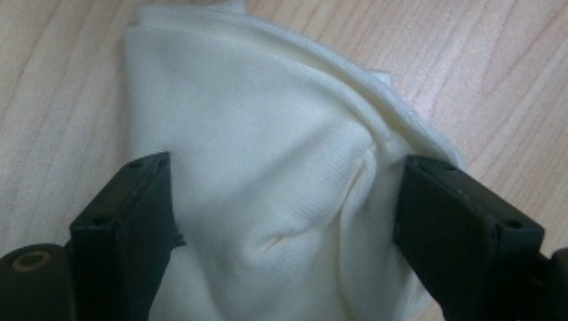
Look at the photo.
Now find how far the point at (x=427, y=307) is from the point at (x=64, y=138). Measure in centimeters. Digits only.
11.0

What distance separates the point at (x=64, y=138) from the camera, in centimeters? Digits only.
10.7

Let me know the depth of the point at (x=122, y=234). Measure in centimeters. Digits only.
6.5

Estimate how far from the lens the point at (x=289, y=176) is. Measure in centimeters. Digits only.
9.6

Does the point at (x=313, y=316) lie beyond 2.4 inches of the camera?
Yes.

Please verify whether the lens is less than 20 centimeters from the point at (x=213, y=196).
Yes.

